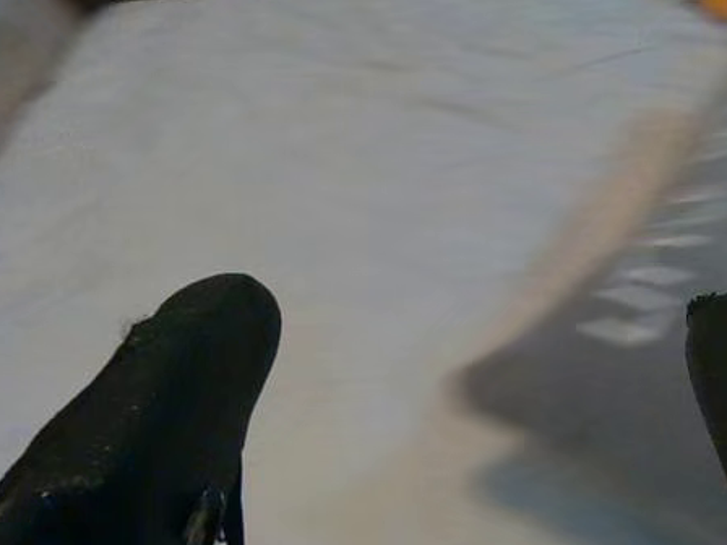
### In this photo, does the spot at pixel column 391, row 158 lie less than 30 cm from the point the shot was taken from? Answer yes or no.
No.

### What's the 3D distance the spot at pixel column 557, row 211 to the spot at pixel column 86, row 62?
Approx. 64.2 cm.

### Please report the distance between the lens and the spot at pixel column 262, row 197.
Approx. 53.6 cm.

